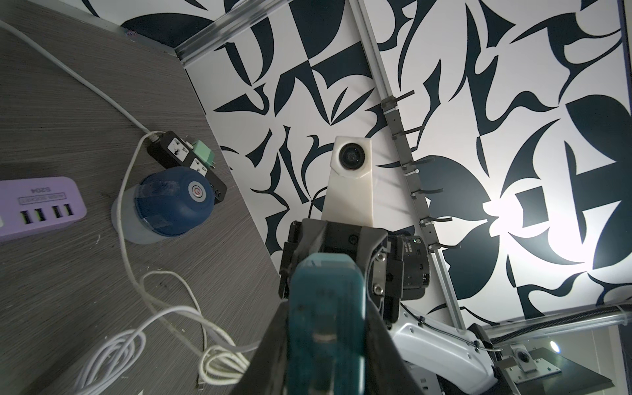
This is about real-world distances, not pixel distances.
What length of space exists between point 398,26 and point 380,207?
1.379ft

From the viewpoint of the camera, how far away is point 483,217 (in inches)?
23.35

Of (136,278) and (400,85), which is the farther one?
(400,85)

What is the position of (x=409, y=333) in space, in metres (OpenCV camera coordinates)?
(0.112, 0.172, 0.283)

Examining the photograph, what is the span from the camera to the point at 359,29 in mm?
520

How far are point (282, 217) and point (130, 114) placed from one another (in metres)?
0.417

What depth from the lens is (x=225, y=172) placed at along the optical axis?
58.1 centimetres

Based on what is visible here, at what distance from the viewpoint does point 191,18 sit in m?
0.514

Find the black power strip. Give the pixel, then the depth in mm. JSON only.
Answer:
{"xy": [184, 159], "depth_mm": 419}

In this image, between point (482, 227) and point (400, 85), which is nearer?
point (400, 85)

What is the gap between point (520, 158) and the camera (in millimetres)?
547

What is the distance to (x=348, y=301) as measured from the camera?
0.220 feet

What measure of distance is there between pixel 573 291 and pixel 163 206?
98.7cm

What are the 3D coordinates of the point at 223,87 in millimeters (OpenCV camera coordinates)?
(-274, -266, 612)

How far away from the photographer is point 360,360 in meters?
0.067

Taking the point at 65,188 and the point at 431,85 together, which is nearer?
the point at 65,188

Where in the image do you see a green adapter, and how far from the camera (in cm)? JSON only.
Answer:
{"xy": [203, 157], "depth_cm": 47.6}

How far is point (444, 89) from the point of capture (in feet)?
1.750
